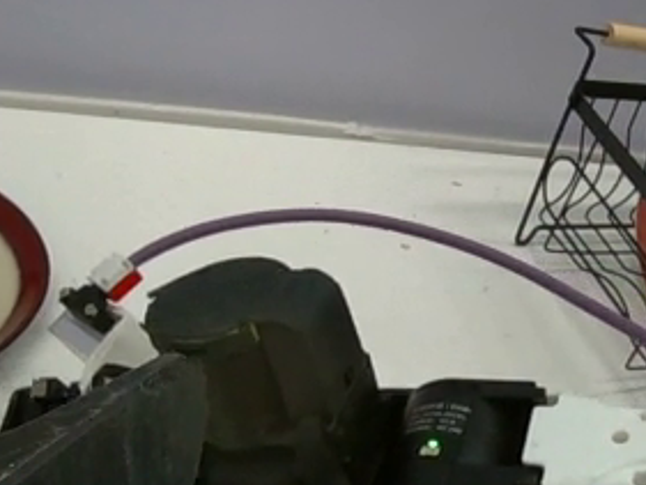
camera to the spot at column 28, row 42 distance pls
Approximately 747 mm
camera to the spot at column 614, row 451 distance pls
Approximately 317 mm
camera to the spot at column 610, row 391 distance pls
Approximately 636 mm
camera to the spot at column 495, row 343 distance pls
Approximately 646 mm
